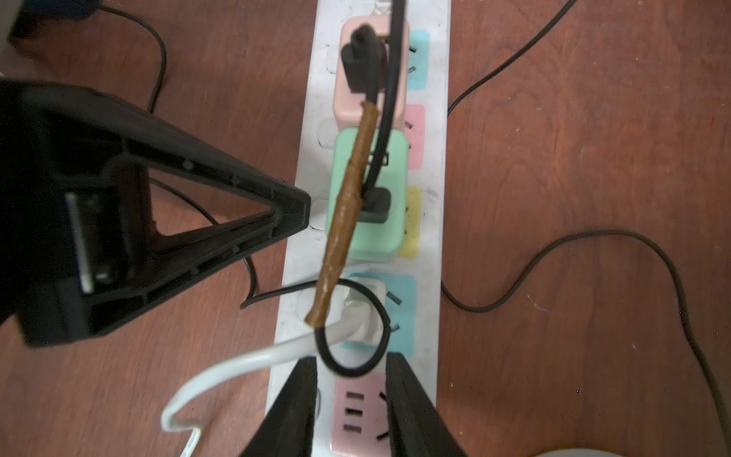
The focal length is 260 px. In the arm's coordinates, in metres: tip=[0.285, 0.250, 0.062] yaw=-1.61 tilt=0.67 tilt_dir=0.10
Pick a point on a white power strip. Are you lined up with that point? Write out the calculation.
White power strip: pixel (427, 113)
Where the gripper would land if it went straight down: (368, 342)
Offset right in the picture ≈ 0.034 m
Offset up in the picture ≈ 0.116 m
Picture right, in the arm's axes = (cos(yaw), sin(yaw)) = (cos(-1.61), sin(-1.61)) = (-0.039, -0.999)
Picture up, in the arm's axes = (-sin(yaw), cos(yaw)) = (0.999, -0.039)
Move = offset right × picture right + offset up × picture up = 0.034 × (-0.039, -0.999) + 0.116 × (0.999, -0.039) = (0.115, -0.038) m
New position = tip + move = (0.285, 0.250) + (0.115, -0.038) = (0.400, 0.212) m
Length of the move = √(0.115² + (-0.038)²) = 0.121 m
Lined up (within 0.02 m)? 0.121 ≥ 0.02, so no
